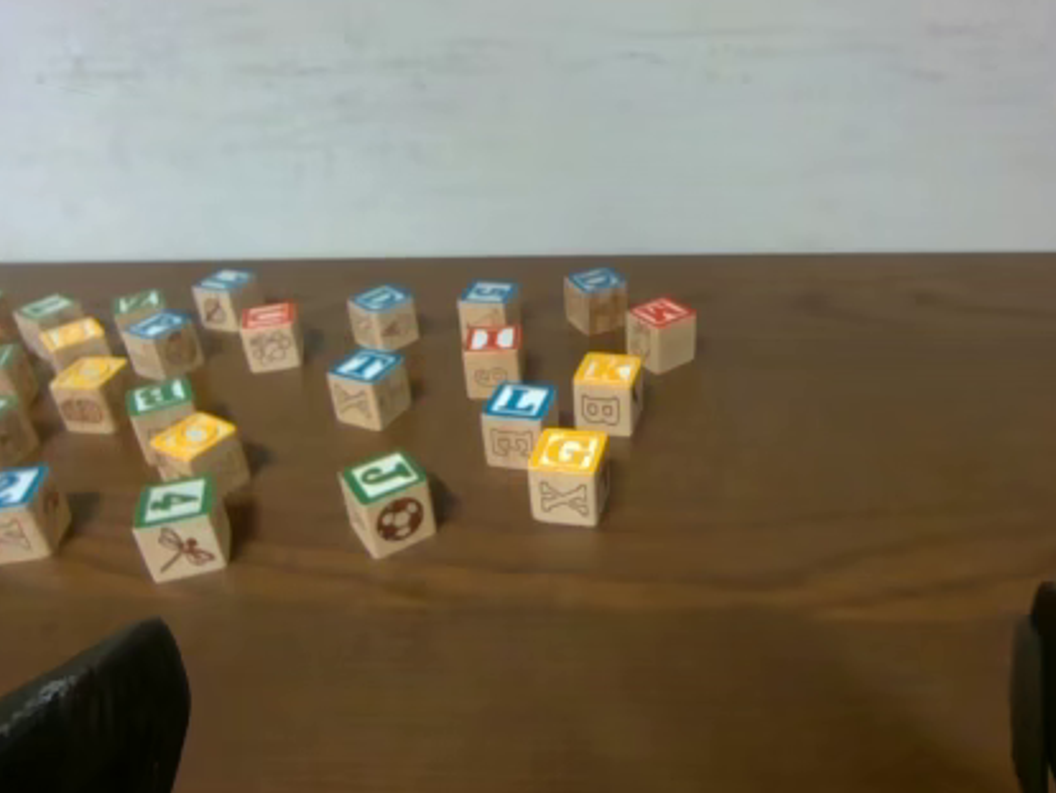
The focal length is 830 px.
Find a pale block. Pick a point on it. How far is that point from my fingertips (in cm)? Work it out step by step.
Where the fingertips would meet: at (579, 680), depth ≈ 9.5 cm
Pale block: at (381, 483), depth ≈ 34.6 cm
Forward = object depth − fingertip depth = 34.6 − 9.5 = 25.1 cm
Right of the fingertips ≈ -8.3 cm
Down from the fingertips ≈ 1.0 cm
Distance = √(forward² + right² + down²) = √(25.1² + (-8.3)² + 1.0²) = 26.5 cm
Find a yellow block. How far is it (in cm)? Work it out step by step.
Pixel: (570, 452)
Edges: (535, 449), (604, 453)
Apparent size = √((604 − 535)² + (453 − 449)²) = 69 px
Actual size ≈ 3.0 cm
Distance = focal length × actual size / apparent size = 830 × 3.0 / 69 = 36.1 cm
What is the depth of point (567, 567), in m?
0.342
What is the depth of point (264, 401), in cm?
46.4
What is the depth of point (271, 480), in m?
0.400
